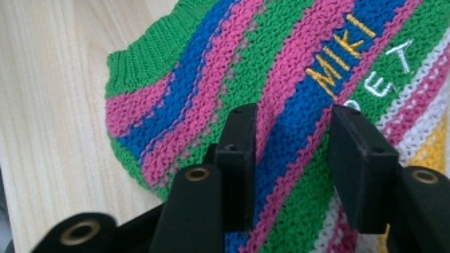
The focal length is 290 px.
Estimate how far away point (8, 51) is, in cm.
17.5
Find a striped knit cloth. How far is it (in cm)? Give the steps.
Position in the image: (307, 27)
Endpoints: (107, 105), (445, 105)
Size in the image = 445 − 107 = 338 px
Real size ≈ 12.7 cm
Distance = focal length × real size / size in the image = 290 × 12.7 / 338 = 10.9 cm
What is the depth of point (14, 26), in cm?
18.0
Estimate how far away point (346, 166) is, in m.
0.078
